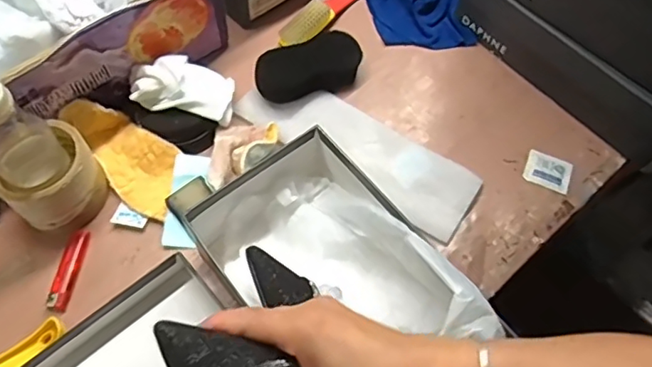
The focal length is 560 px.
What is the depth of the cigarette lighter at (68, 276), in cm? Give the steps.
Edges: (82, 230), (53, 311)
Physical span ≈ 8.6 cm
Span in pixels = √((82 − 53)² + (311 − 230)²) = 86 px
Distance = focal length × physical span ÷ span in pixels = 560 × 8.6 ÷ 86 = 56.0 cm
